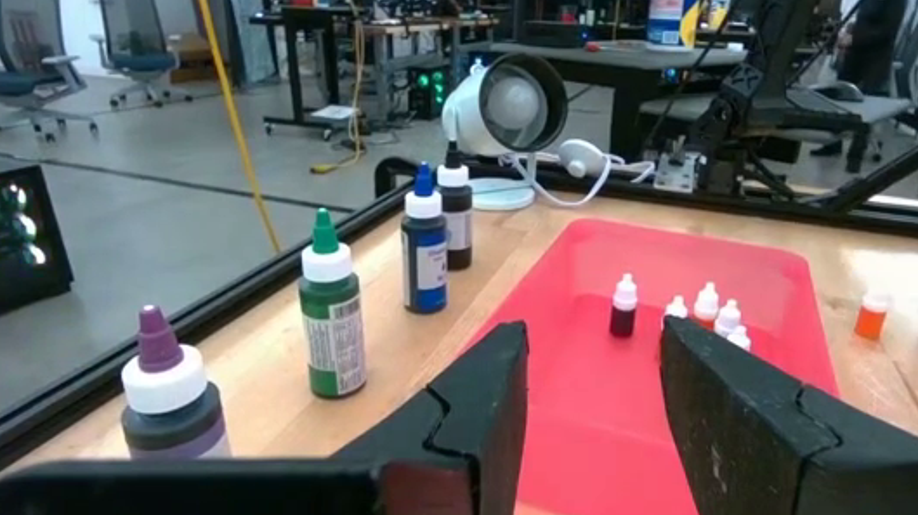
Would a coin placed midway between the green-capped bottle located at column 330, row 281 and the small food coloring bottle located at column 623, row 312 be on the left of the small food coloring bottle located at column 623, row 312 in the photo?
Answer:
yes
Suppose the small food coloring bottle located at column 623, row 312 was accidentally set down in the green-capped bottle located at column 330, row 281's spot. To return it, should it go left or right in this view?
Answer:
right
Is the part of the red tray located at column 604, row 477 lost if only the right half of the frame is kept?
Answer:
no
